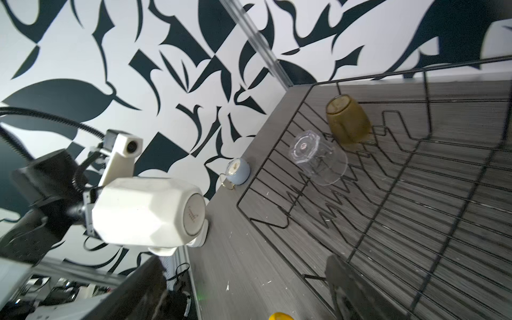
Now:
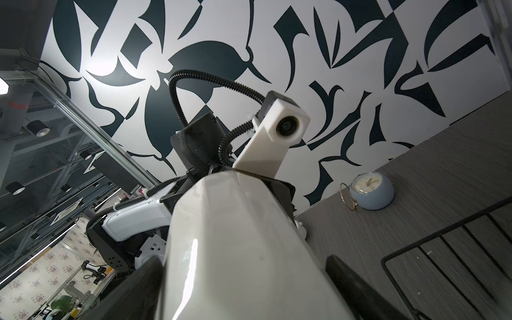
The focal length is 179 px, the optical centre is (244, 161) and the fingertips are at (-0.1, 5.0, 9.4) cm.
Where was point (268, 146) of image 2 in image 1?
[123, 161]
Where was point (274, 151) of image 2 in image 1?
[128, 163]
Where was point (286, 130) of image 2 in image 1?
[132, 149]
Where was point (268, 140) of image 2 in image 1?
[122, 158]
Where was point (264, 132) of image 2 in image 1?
[118, 154]
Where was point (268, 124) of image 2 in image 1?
[119, 149]
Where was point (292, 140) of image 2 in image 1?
[137, 153]
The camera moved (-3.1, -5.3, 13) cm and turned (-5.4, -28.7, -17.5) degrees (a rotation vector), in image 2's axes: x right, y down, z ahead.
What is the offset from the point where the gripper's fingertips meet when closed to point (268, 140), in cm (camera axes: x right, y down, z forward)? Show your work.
In image 1: (122, 158)
Lens distortion: small, but non-square pixels can throw off triangulation
Depth: about 17.3 cm
Right of the camera = (x - centre x) * depth / focal length = (268 - 244) * 17.3 / 179 = 2.3 cm
Down from the camera = (y - centre y) * depth / focal length = (140 - 161) * 17.3 / 179 = -2.0 cm
From the fingertips = (right, down, depth) - fingertips = (2.3, -2.0, 17.3) - (-0.1, 5.0, 9.4) = (2.4, -7.0, 7.9) cm
Is that point where the fingertips would close? no
